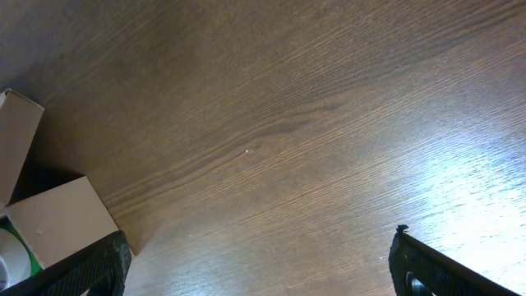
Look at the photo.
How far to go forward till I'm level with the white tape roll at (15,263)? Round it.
17 centimeters
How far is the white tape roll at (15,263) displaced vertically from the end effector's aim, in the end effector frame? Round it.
down by 20 centimeters
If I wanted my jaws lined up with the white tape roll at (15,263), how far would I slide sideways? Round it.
left by 31 centimeters
